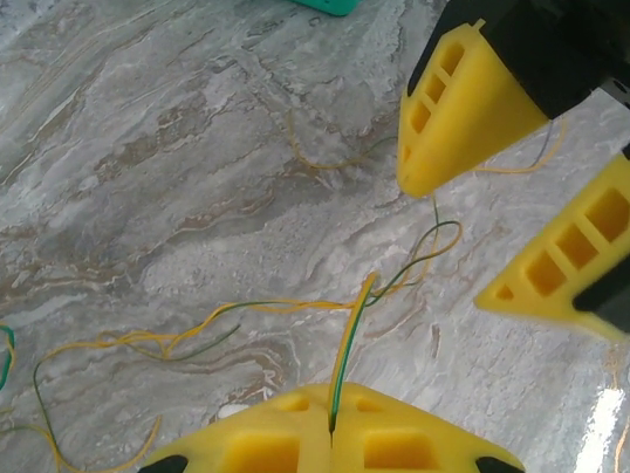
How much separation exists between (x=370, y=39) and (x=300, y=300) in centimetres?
27.0

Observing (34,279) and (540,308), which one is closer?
(540,308)

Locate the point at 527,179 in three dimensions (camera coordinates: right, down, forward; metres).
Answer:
(0.173, -0.046, 0.370)

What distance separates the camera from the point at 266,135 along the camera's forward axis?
40.6cm

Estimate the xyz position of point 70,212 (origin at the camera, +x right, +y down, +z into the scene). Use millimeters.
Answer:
(-204, -20, 385)

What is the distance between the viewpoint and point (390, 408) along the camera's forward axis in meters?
0.079

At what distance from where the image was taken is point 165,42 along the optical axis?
46.3 centimetres

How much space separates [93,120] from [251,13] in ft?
0.626

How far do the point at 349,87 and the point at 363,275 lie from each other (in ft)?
0.604

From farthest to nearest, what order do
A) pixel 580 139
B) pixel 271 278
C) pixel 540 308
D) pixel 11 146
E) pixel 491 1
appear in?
pixel 11 146 → pixel 580 139 → pixel 271 278 → pixel 491 1 → pixel 540 308

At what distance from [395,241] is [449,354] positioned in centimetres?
9.2

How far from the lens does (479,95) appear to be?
15.8cm

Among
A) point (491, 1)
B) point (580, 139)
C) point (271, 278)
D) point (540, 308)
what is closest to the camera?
point (540, 308)

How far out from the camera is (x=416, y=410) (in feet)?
0.250

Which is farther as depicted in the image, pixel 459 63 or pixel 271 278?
pixel 271 278

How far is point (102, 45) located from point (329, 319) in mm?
366

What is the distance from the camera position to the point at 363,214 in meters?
0.367

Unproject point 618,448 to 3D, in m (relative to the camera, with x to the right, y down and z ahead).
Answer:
(0.193, 0.135, 0.284)

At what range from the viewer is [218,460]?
0.064 metres

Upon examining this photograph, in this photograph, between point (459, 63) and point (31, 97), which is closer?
point (459, 63)

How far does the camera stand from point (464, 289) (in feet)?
1.099

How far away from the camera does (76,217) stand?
383mm

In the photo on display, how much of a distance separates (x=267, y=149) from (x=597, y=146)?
0.917 ft
